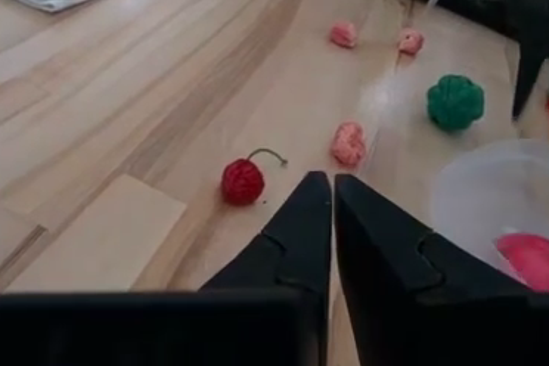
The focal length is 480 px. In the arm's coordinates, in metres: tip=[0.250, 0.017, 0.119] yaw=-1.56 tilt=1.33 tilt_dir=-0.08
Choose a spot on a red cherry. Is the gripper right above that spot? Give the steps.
Red cherry: at (242, 182)
Spot straight below the gripper: below the image
Error right in the image ≈ 0.003 m
Error up in the image ≈ 0.129 m
Image right, in the arm's axes = (cos(yaw), sin(yaw)) = (cos(-1.56), sin(-1.56)) = (0.011, -1.000)
Image up, in the arm's axes = (-sin(yaw), cos(yaw)) = (1.000, 0.011)
Move = error right × image right + error up × image up = 0.003 × (0.011, -1.000) + 0.129 × (1.000, 0.011) = (0.129, -0.002) m
New position = tip + move = (0.250, 0.017) + (0.129, -0.002) = (0.379, 0.015) m
Length of the move = √(0.129² + (-0.002)²) = 0.129 m
Lined up (within 0.02 m)? 0.129 ≥ 0.02, so no
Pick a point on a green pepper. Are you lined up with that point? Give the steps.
Green pepper: at (455, 102)
Spot straight below the gripper: below the image
Error right in the image ≈ 0.177 m
Error up in the image ≈ 0.269 m
Image right, in the arm's axes = (cos(yaw), sin(yaw)) = (cos(-1.56), sin(-1.56)) = (0.011, -1.000)
Image up, in the arm's axes = (-sin(yaw), cos(yaw)) = (1.000, 0.011)
Move = error right × image right + error up × image up = 0.177 × (0.011, -1.000) + 0.269 × (1.000, 0.011) = (0.271, -0.174) m
New position = tip + move = (0.250, 0.017) + (0.271, -0.174) = (0.521, -0.157) m
Length of the move = √(0.271² + (-0.174)²) = 0.322 m
Lined up (within 0.02 m)? 0.322 ≥ 0.02, so no
